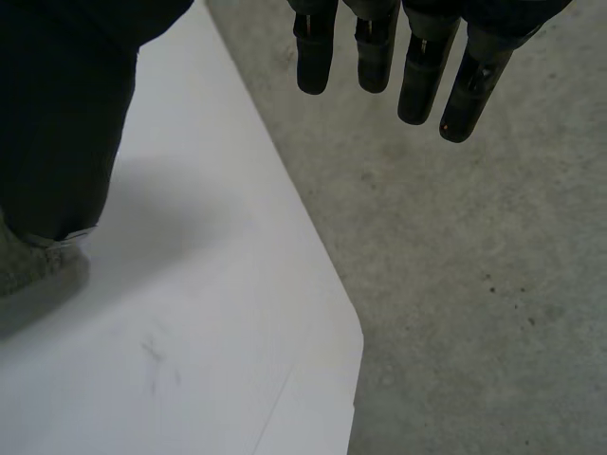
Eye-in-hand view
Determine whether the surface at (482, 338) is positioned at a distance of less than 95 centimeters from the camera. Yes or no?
yes

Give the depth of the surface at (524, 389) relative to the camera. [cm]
roughly 58 centimeters

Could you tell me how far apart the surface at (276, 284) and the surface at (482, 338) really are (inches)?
roughly 15 inches

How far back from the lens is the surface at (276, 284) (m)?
roughly 0.40 meters

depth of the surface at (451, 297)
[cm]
roughly 57 centimeters

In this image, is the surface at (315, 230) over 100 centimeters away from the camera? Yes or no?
no

